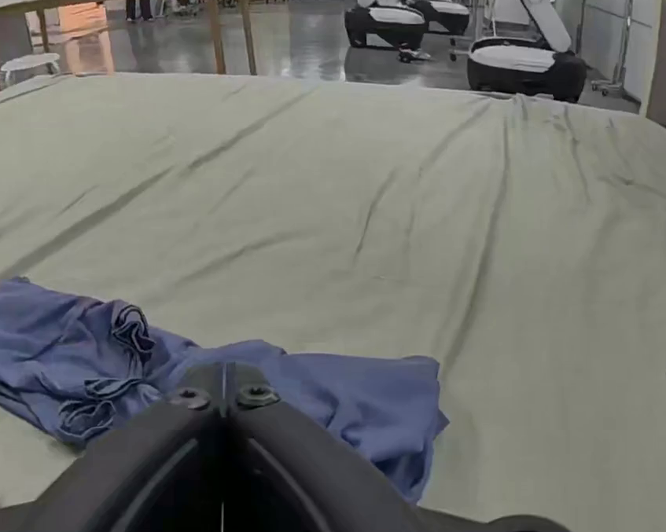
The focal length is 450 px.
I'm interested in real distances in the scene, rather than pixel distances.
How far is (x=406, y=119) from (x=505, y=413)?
67.5cm

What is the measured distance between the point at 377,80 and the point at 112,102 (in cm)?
225.6

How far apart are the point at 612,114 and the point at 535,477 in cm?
103.2

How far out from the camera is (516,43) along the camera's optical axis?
7.579 ft

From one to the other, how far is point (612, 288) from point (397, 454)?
0.36 m

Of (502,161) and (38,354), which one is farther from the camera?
(502,161)

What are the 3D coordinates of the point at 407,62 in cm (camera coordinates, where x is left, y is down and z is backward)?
(-65.3, -157.3, -329.6)

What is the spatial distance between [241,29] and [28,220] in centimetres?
541.9

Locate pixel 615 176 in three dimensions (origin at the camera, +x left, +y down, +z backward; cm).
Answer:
(-51.0, -12.9, -69.8)

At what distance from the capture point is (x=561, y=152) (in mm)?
778

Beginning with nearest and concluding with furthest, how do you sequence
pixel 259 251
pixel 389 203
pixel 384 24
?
1. pixel 259 251
2. pixel 389 203
3. pixel 384 24

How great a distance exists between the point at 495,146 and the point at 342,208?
1.250 feet

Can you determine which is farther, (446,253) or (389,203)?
(389,203)

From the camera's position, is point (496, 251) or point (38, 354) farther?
point (496, 251)

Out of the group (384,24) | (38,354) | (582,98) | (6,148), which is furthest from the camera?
(384,24)

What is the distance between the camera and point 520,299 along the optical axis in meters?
0.46

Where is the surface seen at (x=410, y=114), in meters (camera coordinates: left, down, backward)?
(-0.177, -0.317, -0.922)

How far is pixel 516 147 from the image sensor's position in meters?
0.79

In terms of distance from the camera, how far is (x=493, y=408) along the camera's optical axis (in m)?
0.36

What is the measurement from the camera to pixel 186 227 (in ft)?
1.75

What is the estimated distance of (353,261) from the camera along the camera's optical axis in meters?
0.50

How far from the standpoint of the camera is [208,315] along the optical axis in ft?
1.37

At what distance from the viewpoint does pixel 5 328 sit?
1.055 ft
